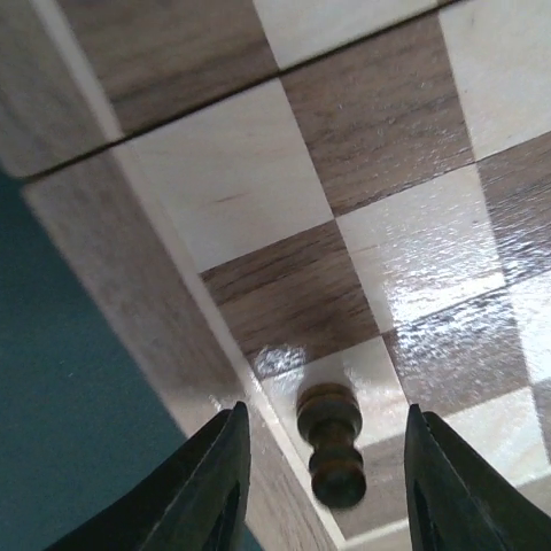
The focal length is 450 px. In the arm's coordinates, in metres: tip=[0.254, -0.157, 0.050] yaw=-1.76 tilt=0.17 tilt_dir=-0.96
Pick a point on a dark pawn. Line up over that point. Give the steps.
Dark pawn: pixel (332, 448)
Where the gripper would land: (329, 434)
Gap right in the picture ≈ 0.000 m
Gap up in the picture ≈ 0.000 m
Picture right, in the arm's axes = (cos(yaw), sin(yaw)) = (cos(-1.76), sin(-1.76)) = (-0.188, -0.982)
Picture up, in the arm's axes = (-sin(yaw), cos(yaw)) = (0.982, -0.188)
Move = gap right · picture right + gap up · picture up = 0.000 · (-0.188, -0.982) + 0.000 · (0.982, -0.188) = (0.000, 0.000) m
New position = tip + move = (0.254, -0.157) + (0.000, 0.000) = (0.254, -0.157) m
Distance to move = √(0.000² + 0.000²) = 0.000 m
Lined up already (within 0.02 m)? 0.000 < 0.02, so yes
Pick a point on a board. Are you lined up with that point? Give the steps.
Board: pixel (118, 253)
Where the gripper would land: (329, 434)
Gap right in the picture ≈ -0.041 m
Gap up in the picture ≈ 0.038 m
Picture right, in the arm's axes = (cos(yaw), sin(yaw)) = (cos(-1.76), sin(-1.76)) = (-0.188, -0.982)
Picture up, in the arm's axes = (-sin(yaw), cos(yaw)) = (0.982, -0.188)
Move = gap right · picture right + gap up · picture up = -0.041 · (-0.188, -0.982) + 0.038 · (0.982, -0.188) = (0.045, 0.033) m
New position = tip + move = (0.254, -0.157) + (0.045, 0.033) = (0.299, -0.124) m
Distance to move = √(0.045² + 0.033²) = 0.056 m
Lined up (within 0.02 m)? 0.056 ≥ 0.02, so no
